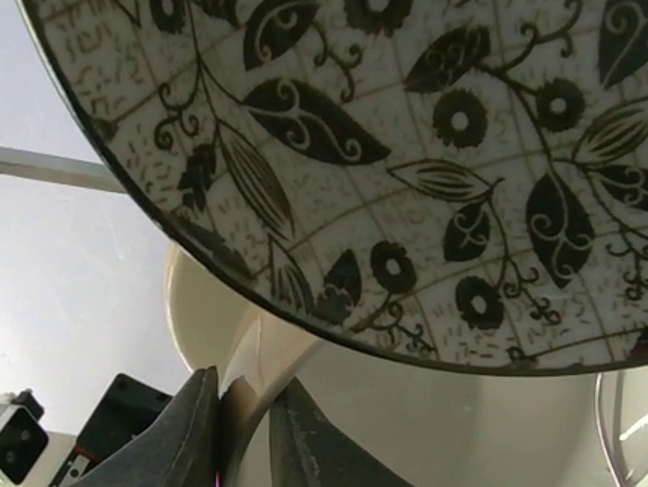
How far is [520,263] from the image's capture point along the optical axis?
3.84 inches

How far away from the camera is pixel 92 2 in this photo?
0.063 meters

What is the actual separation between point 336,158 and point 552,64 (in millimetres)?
38

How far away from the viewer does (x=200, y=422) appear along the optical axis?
10.1 centimetres

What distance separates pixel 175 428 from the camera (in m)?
0.097

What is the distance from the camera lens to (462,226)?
10.1 centimetres

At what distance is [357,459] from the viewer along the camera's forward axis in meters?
0.089

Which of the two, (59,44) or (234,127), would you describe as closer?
(59,44)

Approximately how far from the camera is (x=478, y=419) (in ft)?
0.644

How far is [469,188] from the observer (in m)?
0.105

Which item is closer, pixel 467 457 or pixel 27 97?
pixel 467 457

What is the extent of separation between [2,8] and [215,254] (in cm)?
86.2

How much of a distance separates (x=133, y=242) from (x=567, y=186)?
832 millimetres

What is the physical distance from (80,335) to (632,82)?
88.3 cm

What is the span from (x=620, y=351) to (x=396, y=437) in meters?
0.104

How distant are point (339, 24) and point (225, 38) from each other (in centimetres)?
2.1

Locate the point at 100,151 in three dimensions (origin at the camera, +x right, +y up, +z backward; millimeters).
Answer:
(-23, 9, -66)

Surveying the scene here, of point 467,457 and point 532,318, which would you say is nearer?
point 532,318

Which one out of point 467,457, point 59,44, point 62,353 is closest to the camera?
point 59,44

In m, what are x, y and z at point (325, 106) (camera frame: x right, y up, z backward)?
(0.000, 0.020, -0.100)

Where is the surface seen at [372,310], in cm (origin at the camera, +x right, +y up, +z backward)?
(0.6, -0.9, -8.6)

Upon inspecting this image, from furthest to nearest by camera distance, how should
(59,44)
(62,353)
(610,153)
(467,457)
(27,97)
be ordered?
(62,353) > (27,97) > (467,457) > (610,153) > (59,44)

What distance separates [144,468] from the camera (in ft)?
0.267
